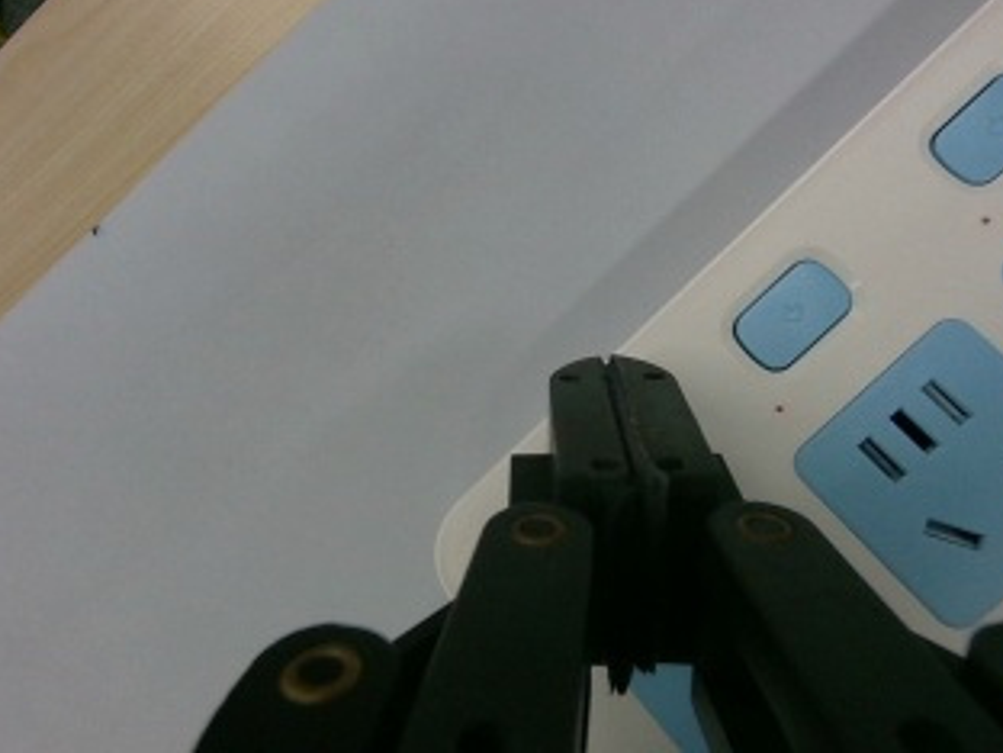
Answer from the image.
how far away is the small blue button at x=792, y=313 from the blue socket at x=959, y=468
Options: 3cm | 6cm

3cm

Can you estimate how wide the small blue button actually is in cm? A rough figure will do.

1cm

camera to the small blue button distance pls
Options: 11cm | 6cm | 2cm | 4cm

11cm

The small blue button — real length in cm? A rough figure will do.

2cm

